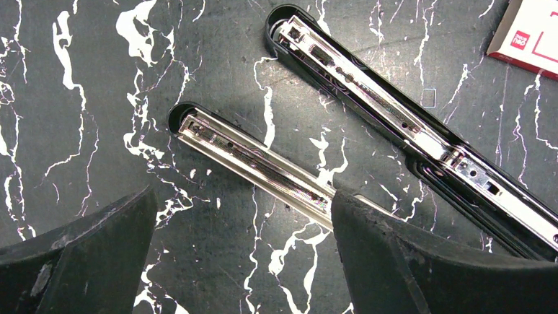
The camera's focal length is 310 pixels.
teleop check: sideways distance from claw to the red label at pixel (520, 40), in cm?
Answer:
17.5 cm right
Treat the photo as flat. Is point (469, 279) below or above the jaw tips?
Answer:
Below
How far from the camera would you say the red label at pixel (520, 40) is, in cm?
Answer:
About 19.4 cm
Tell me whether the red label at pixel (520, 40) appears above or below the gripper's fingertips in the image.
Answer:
Above
